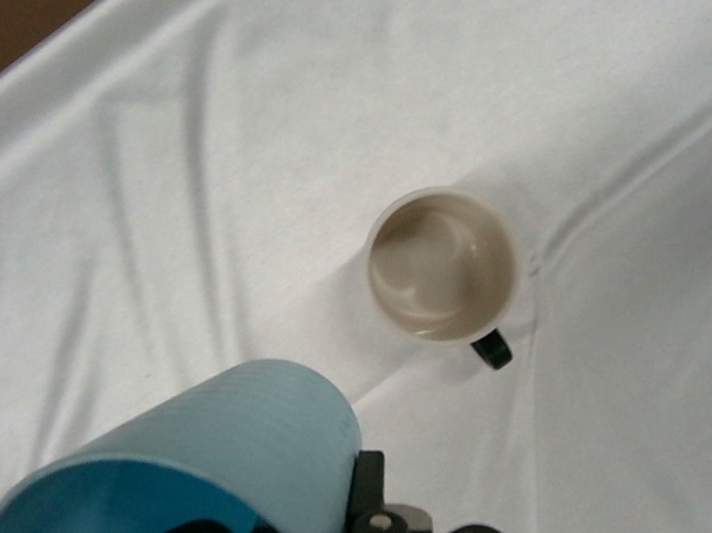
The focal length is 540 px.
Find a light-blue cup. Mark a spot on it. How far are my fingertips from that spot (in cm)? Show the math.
Where the fingertips would meet: at (352, 497), depth ~ 16.4 cm
Light-blue cup: at (260, 441), depth ~ 12.8 cm
Forward = object depth - fingertip depth = 12.8 - 16.4 = -3.6 cm
Right of the fingertips ~ -2.0 cm
Down from the fingertips ~ -2.7 cm
Distance = sqrt(forward**2 + right**2 + down**2) = sqrt((-3.6)**2 + (-2.0)**2 + (-2.7)**2) = 4.9 cm
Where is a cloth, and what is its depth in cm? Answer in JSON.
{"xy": [161, 196], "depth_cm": 39.4}
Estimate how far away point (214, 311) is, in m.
0.401
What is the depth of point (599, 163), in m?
0.402
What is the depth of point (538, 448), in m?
0.414
